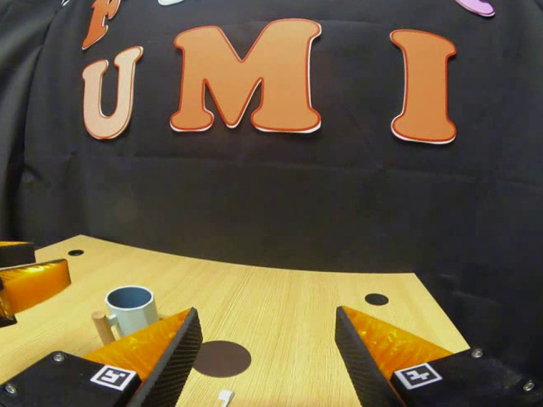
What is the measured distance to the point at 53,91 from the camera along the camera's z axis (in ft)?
2.259

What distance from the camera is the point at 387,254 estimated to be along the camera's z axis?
572 millimetres

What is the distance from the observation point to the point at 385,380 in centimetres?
6.9

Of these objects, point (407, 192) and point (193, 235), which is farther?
point (193, 235)

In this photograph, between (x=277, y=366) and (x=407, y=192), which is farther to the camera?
(x=407, y=192)

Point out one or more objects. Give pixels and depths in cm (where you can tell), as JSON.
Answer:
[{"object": "cup", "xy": [131, 308]}, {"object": "coaster", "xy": [223, 358], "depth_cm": 29.8}]

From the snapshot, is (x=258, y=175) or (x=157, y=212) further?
(x=157, y=212)

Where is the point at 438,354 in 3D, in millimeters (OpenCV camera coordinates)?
(71, 73, 78)

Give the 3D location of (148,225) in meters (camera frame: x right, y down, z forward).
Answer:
(-0.355, 0.073, 0.710)

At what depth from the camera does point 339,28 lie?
45.2 cm

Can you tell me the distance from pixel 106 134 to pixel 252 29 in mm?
548

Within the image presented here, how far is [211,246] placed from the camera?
0.673 m

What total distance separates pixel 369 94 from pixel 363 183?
214 millimetres

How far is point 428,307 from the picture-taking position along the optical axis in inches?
16.14

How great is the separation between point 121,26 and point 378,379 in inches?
40.87

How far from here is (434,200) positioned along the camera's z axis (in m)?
0.508

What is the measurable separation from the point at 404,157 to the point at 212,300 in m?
0.502

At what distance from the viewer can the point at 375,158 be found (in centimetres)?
51.8
